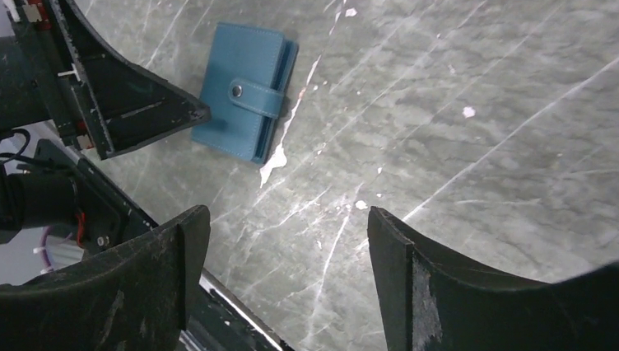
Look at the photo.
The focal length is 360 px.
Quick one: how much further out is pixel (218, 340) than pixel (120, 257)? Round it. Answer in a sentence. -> Subtracting the depth of pixel (120, 257) from that of pixel (218, 340) gives 0.24 m.
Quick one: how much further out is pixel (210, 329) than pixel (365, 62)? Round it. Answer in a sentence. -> Subtracting the depth of pixel (365, 62) from that of pixel (210, 329) gives 0.08 m.
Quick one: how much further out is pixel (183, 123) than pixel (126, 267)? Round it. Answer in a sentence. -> Subtracting the depth of pixel (126, 267) from that of pixel (183, 123) gives 0.18 m.
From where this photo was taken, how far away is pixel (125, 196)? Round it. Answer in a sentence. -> The camera is separated from pixel (125, 196) by 0.40 m.
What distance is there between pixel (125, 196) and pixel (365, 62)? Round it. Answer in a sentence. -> The 3D distance between pixel (125, 196) and pixel (365, 62) comes to 0.30 m.
